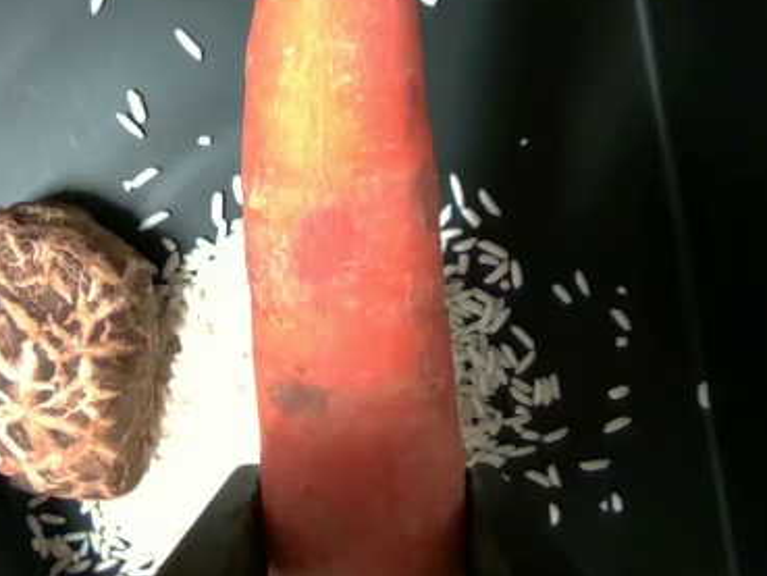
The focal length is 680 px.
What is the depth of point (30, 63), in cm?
13.8
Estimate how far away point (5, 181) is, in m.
0.144
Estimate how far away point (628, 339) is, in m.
0.155
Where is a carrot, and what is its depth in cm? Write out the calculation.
Position in the image: (354, 362)
Edge pixels: (250, 266), (439, 255)
Apparent span = sqrt((439 - 250)^2 + (266 - 255)^2) = 189 px
Real span: about 2.4 cm
Depth = focal length * real span / apparent span = 680 * 2.4 / 189 = 8.6 cm
